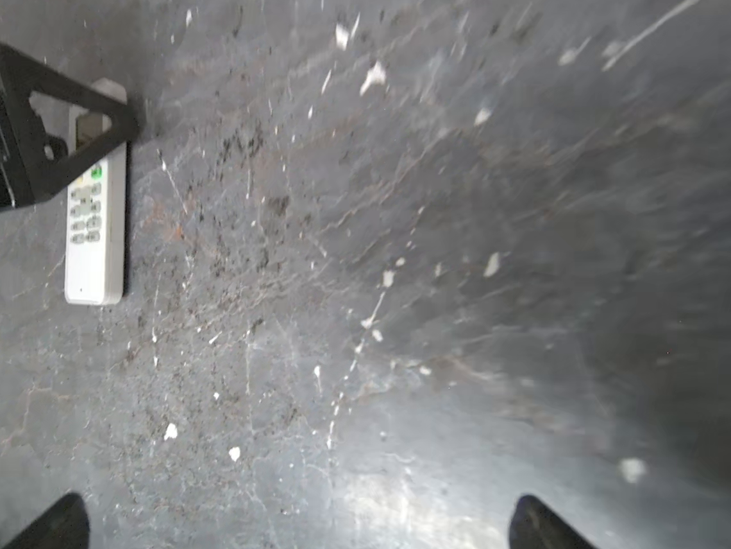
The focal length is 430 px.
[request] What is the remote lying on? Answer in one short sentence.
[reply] The remote is lying on a dark grey surface with pale veins and specks.
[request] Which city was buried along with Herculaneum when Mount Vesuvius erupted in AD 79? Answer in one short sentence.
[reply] The Roman city of Pompeii was buried in that eruption.
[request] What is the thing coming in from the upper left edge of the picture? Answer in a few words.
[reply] A black, tapered piece with cutouts
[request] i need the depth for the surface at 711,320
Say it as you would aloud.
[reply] twelve centimetres
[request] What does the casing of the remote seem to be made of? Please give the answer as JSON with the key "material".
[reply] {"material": "plastic"}
